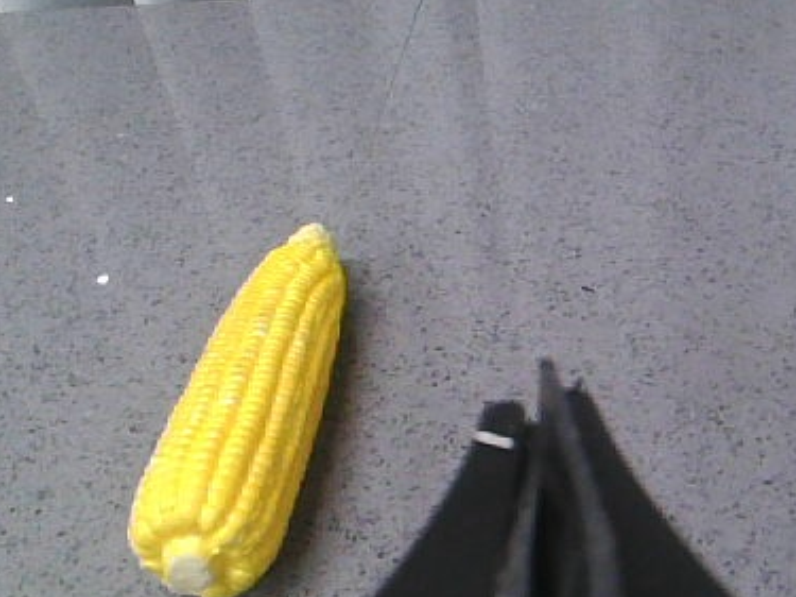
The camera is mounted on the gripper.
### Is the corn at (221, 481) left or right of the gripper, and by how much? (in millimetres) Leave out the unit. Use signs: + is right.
-98

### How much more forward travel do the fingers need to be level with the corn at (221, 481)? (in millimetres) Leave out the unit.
176

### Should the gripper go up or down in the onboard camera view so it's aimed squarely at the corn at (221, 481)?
down

